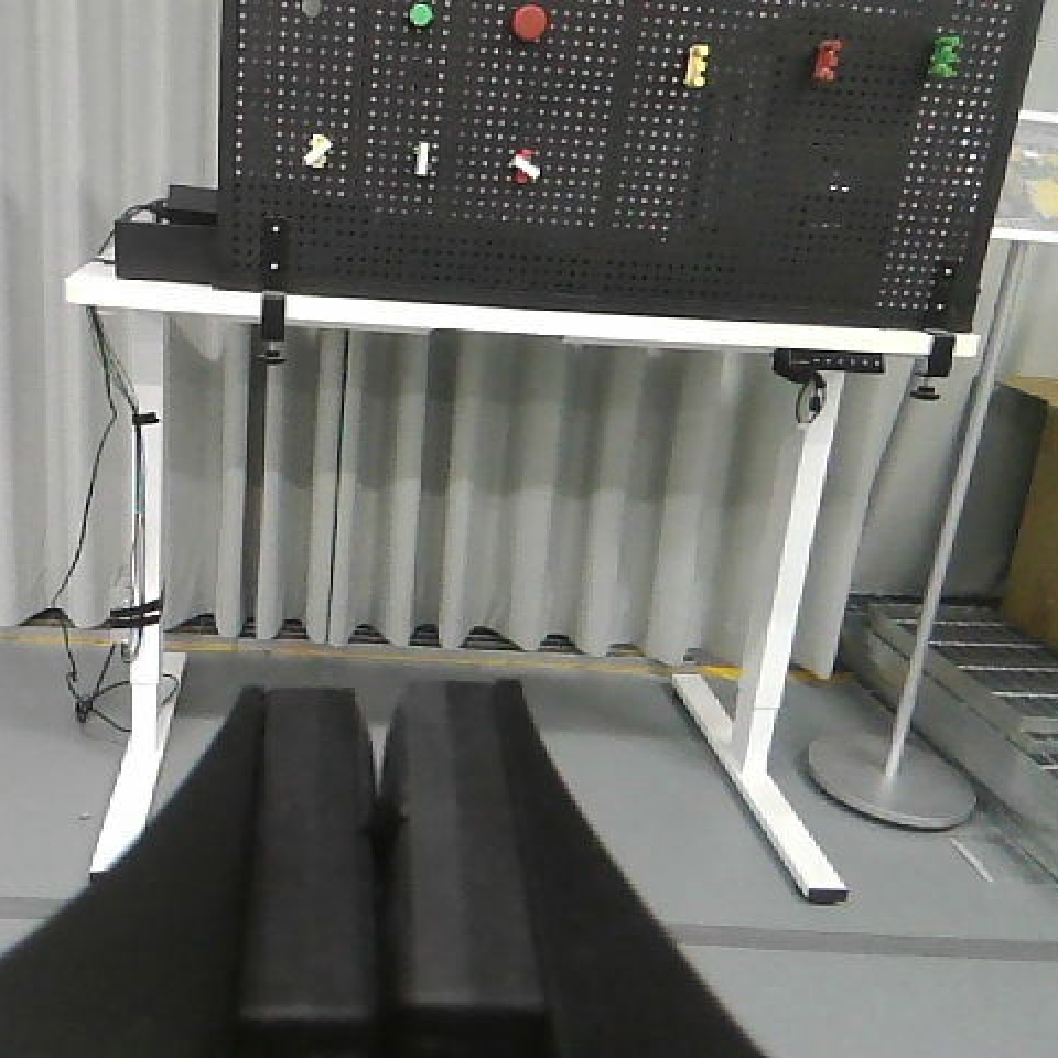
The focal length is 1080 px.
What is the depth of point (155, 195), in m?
1.984
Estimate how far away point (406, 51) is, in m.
1.290
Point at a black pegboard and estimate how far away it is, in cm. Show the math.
Location: (768, 192)
Edge pixels: (220, 153), (1003, 164)
Span in the image = √((1003 - 220)² + (164 - 153)²) = 783 px
Physical span ≈ 97.9 cm
Depth = focal length · physical span / span in the image = 1080 · 97.9 / 783 = 135.0 cm
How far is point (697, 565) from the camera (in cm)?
226.3
